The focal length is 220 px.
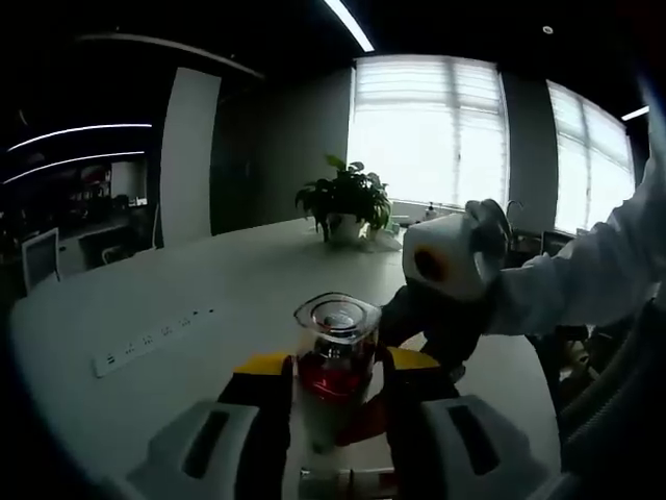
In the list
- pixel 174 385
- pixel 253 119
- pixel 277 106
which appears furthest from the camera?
pixel 253 119

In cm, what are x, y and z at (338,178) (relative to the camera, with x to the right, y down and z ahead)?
(0.3, -27.5, 81.9)

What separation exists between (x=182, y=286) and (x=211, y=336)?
230mm

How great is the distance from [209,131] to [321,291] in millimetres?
2777

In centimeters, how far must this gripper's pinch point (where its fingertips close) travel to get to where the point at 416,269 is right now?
8.1

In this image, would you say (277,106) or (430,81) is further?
(277,106)

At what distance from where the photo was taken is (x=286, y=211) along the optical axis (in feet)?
8.982

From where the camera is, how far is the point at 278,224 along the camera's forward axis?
1.253 m

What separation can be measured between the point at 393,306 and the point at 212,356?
257 millimetres

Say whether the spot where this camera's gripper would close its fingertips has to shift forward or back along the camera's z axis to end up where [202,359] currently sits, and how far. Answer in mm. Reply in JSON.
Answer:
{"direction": "forward", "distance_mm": 114}

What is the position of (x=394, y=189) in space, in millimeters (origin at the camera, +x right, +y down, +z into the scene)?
(609, -649, 2230)

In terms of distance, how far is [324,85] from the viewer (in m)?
2.168

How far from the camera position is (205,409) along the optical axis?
0.164 ft

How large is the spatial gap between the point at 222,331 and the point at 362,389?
0.973 feet

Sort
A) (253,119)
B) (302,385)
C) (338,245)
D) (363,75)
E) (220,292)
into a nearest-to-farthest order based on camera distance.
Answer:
1. (302,385)
2. (220,292)
3. (338,245)
4. (363,75)
5. (253,119)

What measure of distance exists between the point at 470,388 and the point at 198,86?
328.9 cm

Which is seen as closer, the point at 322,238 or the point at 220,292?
the point at 220,292

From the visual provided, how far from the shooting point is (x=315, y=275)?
569 millimetres

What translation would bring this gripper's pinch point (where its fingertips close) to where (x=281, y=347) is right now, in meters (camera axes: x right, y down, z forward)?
(-0.081, 0.094, 0.171)

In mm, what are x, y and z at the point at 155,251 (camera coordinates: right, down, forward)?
(-724, 7, 650)

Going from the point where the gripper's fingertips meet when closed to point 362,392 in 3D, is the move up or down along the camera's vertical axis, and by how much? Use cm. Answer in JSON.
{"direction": "down", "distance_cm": 2.7}

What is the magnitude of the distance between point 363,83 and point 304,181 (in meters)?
1.436

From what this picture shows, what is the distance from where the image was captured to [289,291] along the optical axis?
473 mm

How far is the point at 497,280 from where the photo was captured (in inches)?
5.46

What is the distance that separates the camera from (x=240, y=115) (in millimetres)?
2751

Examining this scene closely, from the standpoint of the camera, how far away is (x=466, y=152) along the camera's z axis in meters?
1.797

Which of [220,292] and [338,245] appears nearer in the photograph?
[220,292]
